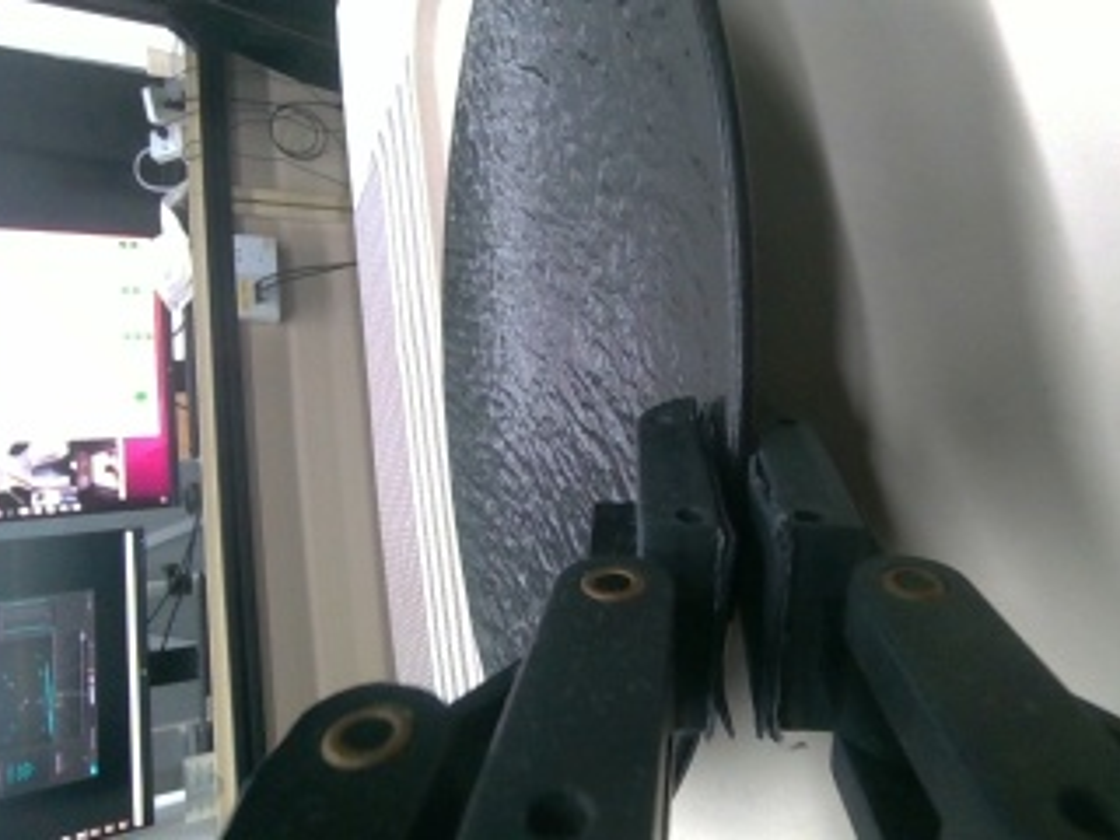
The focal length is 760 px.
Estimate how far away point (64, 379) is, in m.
1.573
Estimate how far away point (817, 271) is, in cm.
13.2
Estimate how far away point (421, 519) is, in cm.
40.1
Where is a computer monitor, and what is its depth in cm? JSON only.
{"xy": [68, 397], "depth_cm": 157.1}
